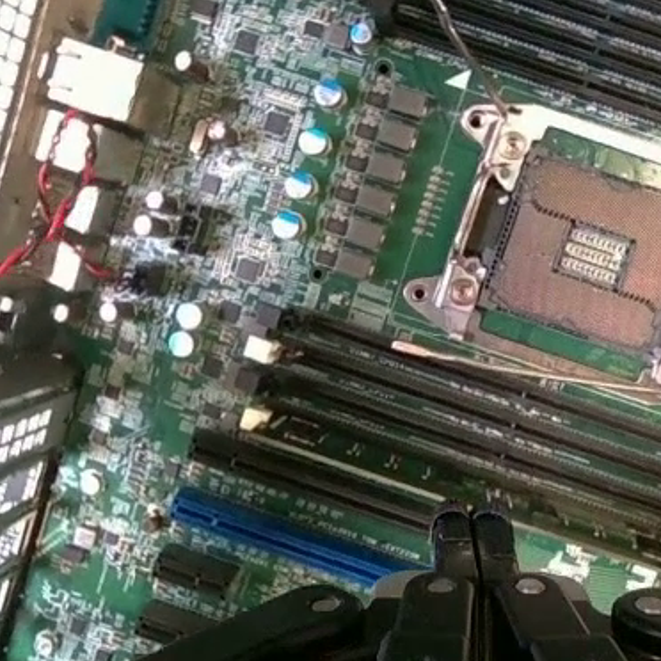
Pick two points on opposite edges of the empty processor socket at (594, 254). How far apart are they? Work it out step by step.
True size ≈ 4.9 cm
Endpoints: (570, 331), (619, 179)
Size in the image = √((619 − 570)² + (331 − 179)²) = 160 px
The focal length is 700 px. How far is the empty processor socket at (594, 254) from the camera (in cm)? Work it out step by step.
Depth = focal length × true size ÷ size in the image = 700 × 4.9 ÷ 160 = 21.4 cm
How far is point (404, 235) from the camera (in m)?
0.218
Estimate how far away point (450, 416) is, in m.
0.221
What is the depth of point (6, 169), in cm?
18.6
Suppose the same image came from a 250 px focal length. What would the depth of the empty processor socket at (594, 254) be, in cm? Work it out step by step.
Depth = focal length × true size ÷ size in the image = 250 × 4.9 ÷ 160 = 7.7 cm
